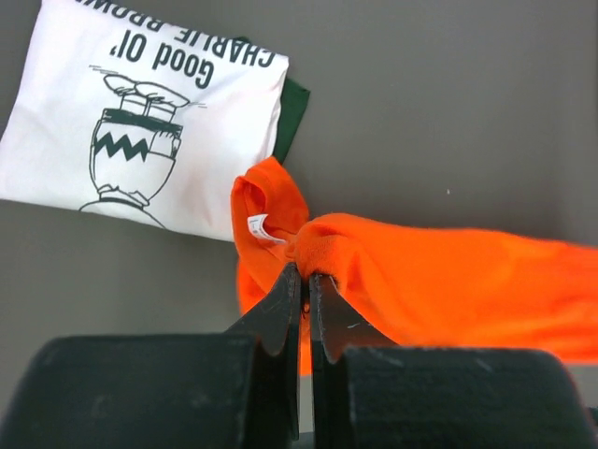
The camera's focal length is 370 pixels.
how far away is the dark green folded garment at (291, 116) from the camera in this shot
430 millimeters
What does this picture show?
A black two-fingered gripper is at a piece of bright orange fabric on a grey surface, next to a folded white cloth with a cartoon print and a bit of dark green fabric.
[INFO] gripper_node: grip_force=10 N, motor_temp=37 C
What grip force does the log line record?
The log line records a grip force of 10 N.
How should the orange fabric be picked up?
Pinch a raised fold of it between the fingertips and lift gently so it doesn't slip.
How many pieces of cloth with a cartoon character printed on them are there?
There is one.
